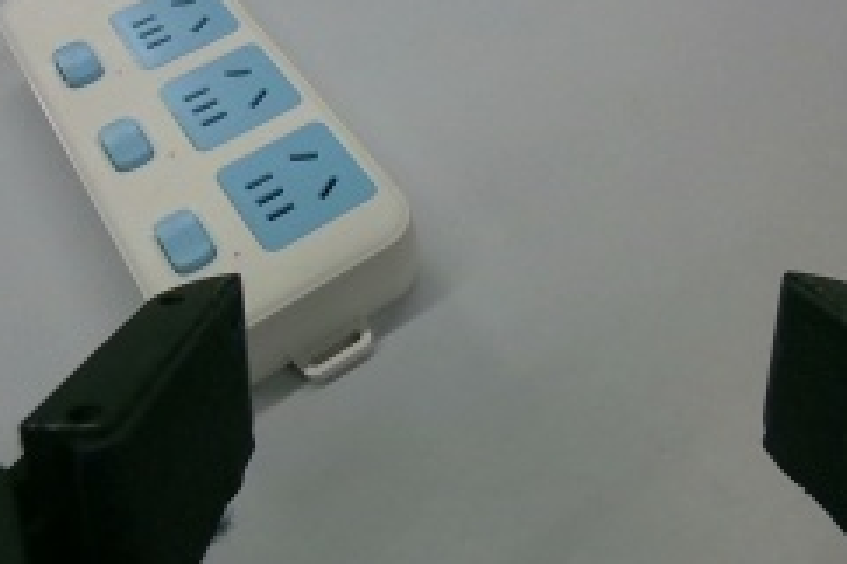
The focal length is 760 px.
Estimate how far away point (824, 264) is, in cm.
22.4
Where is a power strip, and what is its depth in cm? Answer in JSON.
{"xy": [236, 187], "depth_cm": 20.8}
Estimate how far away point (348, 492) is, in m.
0.192
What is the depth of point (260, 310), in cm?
18.7
